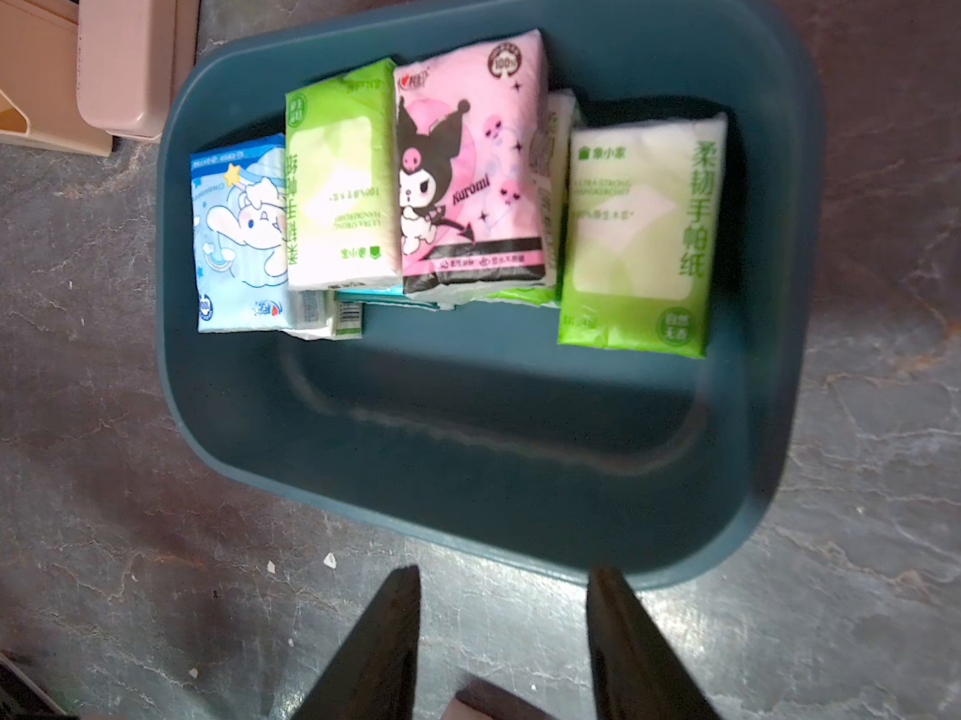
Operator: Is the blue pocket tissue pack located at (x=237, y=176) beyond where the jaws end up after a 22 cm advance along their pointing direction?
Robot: no
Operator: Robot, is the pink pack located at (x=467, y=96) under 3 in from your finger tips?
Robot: no
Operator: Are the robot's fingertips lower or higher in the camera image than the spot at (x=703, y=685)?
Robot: higher
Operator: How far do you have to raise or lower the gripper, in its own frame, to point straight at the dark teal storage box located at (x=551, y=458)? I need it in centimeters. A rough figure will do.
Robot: down by 4 cm
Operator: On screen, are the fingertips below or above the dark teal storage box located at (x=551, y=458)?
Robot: below
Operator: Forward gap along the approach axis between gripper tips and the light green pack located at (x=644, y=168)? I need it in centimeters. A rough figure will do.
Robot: 10 cm
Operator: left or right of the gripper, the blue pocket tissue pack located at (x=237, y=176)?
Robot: left
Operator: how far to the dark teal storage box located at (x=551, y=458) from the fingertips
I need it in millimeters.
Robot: 103 mm
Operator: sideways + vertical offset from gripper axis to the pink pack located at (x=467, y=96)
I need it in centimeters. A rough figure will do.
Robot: left by 1 cm; up by 9 cm
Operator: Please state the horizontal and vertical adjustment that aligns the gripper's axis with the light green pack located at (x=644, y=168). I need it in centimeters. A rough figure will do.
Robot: right by 5 cm; up by 7 cm
